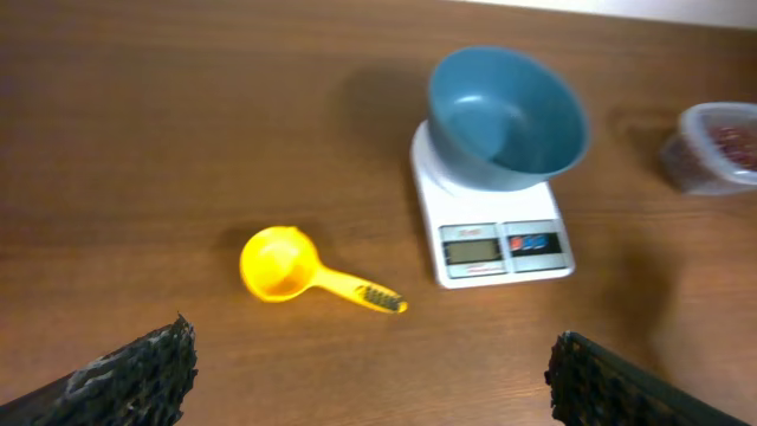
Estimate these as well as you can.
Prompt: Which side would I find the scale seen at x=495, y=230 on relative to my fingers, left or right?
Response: Right

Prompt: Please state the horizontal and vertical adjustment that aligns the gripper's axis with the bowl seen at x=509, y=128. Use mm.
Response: 153 millimeters right, then 37 millimeters down

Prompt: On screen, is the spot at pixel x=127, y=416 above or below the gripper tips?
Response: Below

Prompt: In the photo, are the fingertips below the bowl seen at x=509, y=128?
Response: Yes

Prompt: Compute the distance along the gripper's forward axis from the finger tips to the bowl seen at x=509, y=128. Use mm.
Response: 380 millimeters

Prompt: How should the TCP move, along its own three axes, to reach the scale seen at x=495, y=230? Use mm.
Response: 122 millimeters right, then 123 millimeters down, then 287 millimeters forward

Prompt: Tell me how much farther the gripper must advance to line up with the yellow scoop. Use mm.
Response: 227 millimeters

